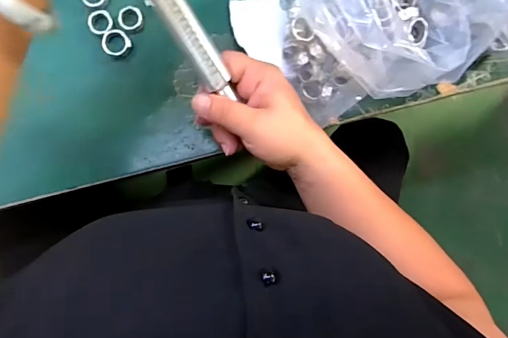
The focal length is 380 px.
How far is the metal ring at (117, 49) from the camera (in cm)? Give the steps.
Edge pixels: (100, 44), (132, 44)
Actual size ≈ 2.8 cm
Size in pixels = 132 - 100 = 32 px
Distance = focal length * actual size / size in pixels = 380 * 2.8 / 32 = 33.2 cm
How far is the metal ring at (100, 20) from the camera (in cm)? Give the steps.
Edge pixels: (87, 23), (113, 23)
Actual size ≈ 2.3 cm
Size in pixels = 113 - 87 = 26 px
Distance = focal length * actual size / size in pixels = 380 * 2.3 / 26 = 33.6 cm
